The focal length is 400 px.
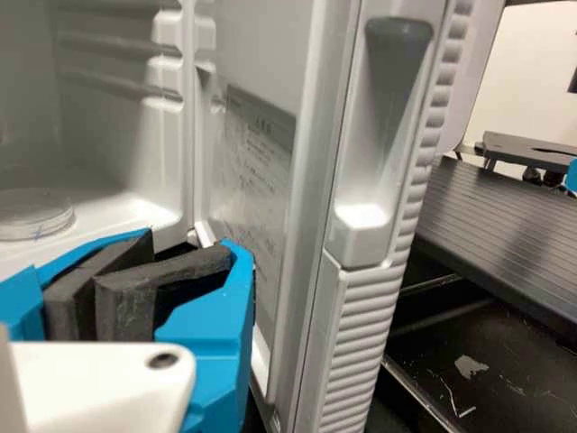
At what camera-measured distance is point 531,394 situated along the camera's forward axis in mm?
409

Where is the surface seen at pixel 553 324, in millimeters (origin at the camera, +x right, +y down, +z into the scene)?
(158, 65, 241)

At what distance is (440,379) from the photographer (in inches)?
16.30

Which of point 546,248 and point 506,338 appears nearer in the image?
point 546,248

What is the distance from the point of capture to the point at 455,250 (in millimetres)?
298

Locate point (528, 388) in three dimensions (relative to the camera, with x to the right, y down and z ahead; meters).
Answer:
(0.249, 0.179, 0.416)

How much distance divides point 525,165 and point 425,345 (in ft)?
0.953

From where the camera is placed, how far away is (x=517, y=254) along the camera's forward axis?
1.001 ft

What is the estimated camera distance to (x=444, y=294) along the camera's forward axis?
0.499 meters

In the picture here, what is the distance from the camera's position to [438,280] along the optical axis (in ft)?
1.613

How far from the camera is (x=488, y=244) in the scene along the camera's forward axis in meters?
0.316

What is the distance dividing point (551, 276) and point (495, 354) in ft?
0.728

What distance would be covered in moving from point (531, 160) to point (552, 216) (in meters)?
0.188

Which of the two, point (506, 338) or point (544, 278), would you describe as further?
point (506, 338)

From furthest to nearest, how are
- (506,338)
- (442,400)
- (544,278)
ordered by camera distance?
1. (506,338)
2. (442,400)
3. (544,278)

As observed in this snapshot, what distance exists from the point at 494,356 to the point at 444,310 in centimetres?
7.4

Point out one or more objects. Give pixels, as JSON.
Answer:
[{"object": "round clear dish", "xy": [33, 215]}, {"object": "door", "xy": [311, 271]}]

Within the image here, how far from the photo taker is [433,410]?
0.323 m
